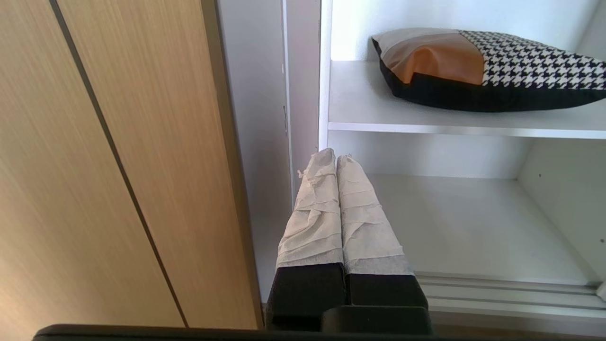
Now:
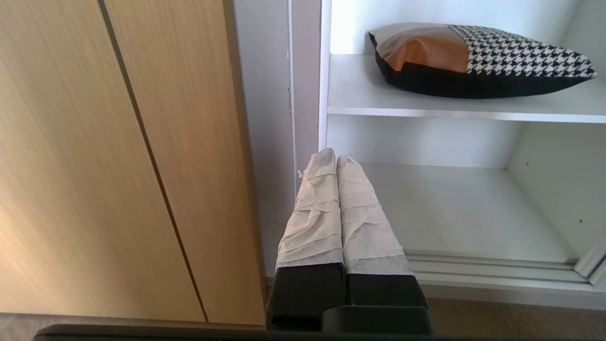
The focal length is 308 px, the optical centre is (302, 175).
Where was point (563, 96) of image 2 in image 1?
[588, 109]
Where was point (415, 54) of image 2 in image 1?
[425, 64]
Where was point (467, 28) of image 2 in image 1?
[480, 34]
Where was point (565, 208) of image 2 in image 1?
[585, 227]
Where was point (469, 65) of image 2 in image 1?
[485, 76]
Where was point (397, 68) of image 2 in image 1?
[406, 80]
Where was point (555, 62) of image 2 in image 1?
[581, 73]
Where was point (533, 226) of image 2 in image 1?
[549, 244]
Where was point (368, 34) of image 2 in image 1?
[371, 39]
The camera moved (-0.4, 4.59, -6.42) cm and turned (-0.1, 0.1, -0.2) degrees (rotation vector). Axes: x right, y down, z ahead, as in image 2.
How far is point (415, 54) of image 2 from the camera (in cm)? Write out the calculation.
In image 1: (425, 64)
Lens distortion: small
With the camera's turn undone = (425, 64) rotated by (0.1, -0.1, 0.2) degrees = (425, 64)
Shift in x = 425 - 415 = 10 px
Pixels from centre = 425 - 302 = 123 px
Depth = (focal length × move right - pixels from centre × move ahead) / shift = (308 × (-0.4) - 123 × (-6.42)) / 10 = (-123.2 - (-789.66)) / 10 = 666.46 / 10 = 66.6 cm
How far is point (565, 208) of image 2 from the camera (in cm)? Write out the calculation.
In image 1: (585, 227)
Lens distortion: small
With the camera's turn undone = (585, 227) rotated by (0.1, -0.1, 0.2) degrees = (584, 227)
Shift in x = 584 - 565 = 19 px
Pixels from centre = 584 - 302 = 282 px
Depth = (focal length × move right - pixels from centre × move ahead) / shift = (308 × (-0.4) - 282 × (-6.42)) / 19 = (-123.2 - (-1810.44)) / 19 = 1687.24 / 19 = 88.8 cm
